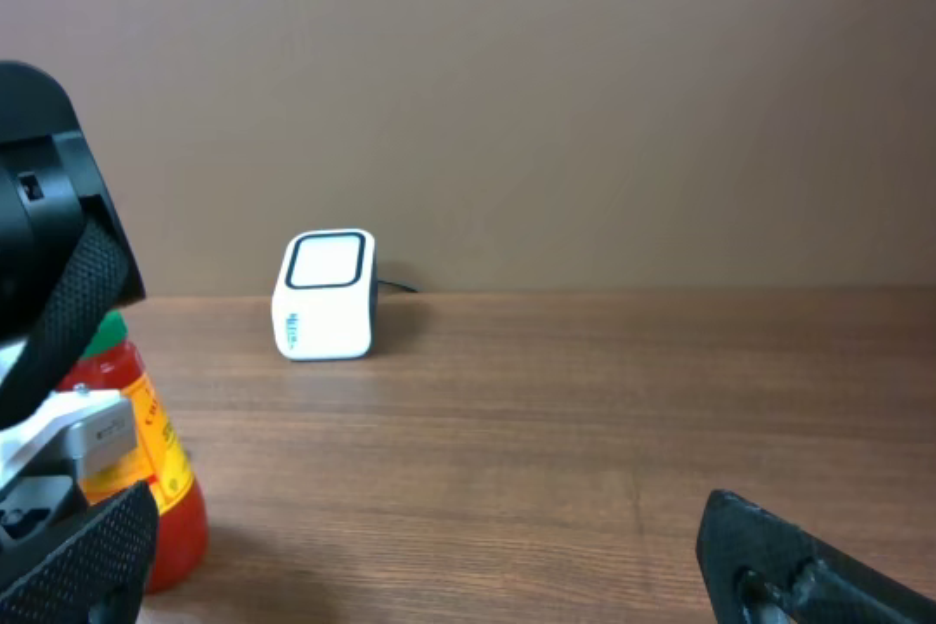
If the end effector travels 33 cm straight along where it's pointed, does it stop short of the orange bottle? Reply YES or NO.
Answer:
NO
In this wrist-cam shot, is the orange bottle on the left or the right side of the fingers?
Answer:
left
